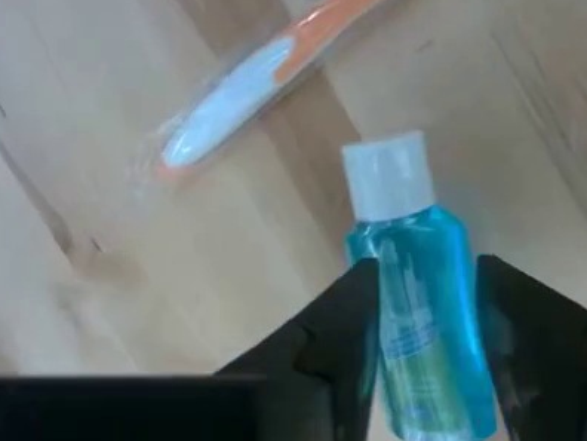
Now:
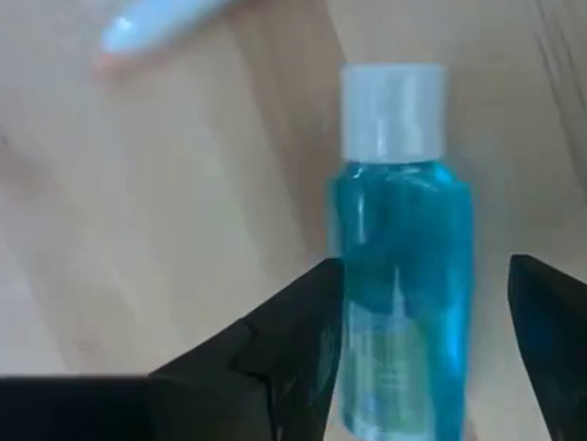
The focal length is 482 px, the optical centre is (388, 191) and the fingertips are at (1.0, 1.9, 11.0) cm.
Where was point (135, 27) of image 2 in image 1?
[187, 144]
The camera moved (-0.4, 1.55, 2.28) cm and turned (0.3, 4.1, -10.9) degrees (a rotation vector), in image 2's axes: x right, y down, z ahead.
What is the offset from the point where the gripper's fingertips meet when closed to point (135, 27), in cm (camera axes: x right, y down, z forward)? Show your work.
In image 1: (187, 144)
Lens distortion: small
Corrected for the turn = (187, 144) rotated by (-0.3, -4.1, 10.9) degrees = (158, 103)
Parallax in y = 103 - 27 = 76 px
Pixels from centre = 103 - 191 = -88 px
Depth = (focal length * move down - pixels from centre * move ahead) / parallax = (482 * 1.55 - (-88) * 2.28) / 76 = (747.1 - (-200.64)) / 76 = 947.74 / 76 = 12.5 cm
Right of the camera = (x - centre x) * depth / focal length = (135 - 388) * 12.5 / 482 = -6.6 cm
Down from the camera = (y - centre y) * depth / focal length = (27 - 191) * 12.5 / 482 = -4.3 cm
From the fingertips = (right, down, depth) - fingertips = (-6.6, -4.3, 12.5) - (1.0, 1.9, 11.0) = (-7.6, -6.2, 1.5) cm
Between the fingers? no
